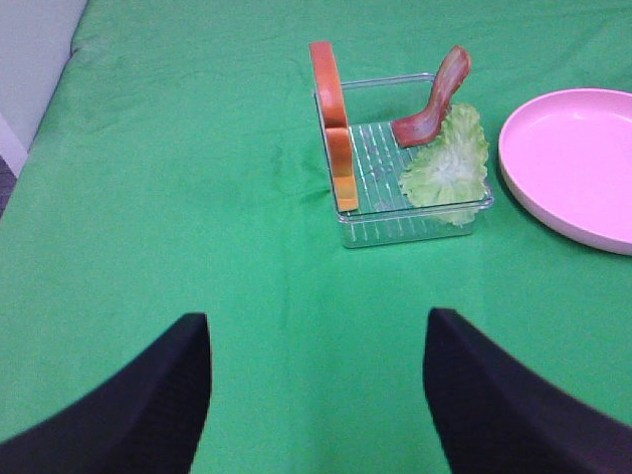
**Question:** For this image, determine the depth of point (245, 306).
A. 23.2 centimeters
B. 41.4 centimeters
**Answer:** B

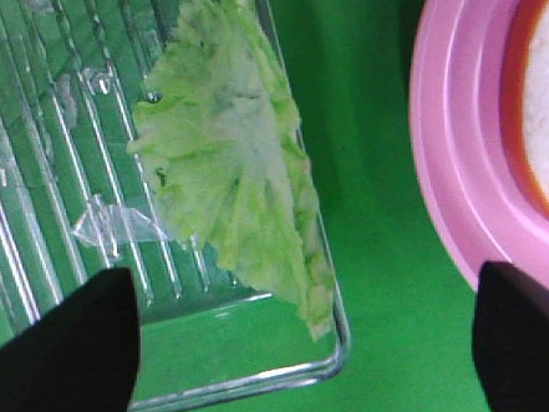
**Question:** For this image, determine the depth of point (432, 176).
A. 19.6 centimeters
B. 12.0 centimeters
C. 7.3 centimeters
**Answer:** A

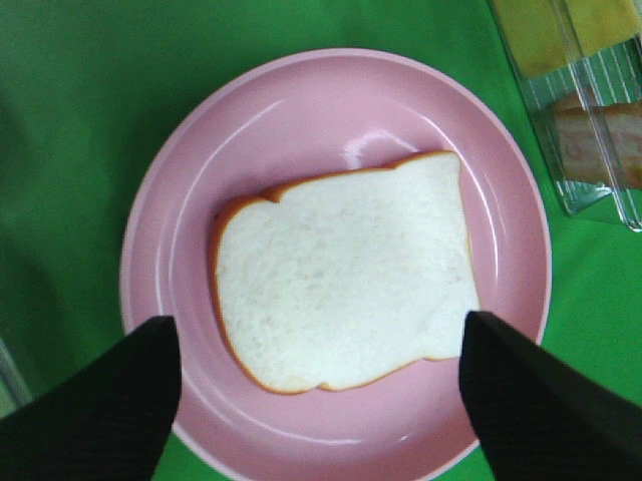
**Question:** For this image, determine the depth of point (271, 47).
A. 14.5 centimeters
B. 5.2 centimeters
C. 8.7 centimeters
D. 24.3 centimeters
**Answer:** D

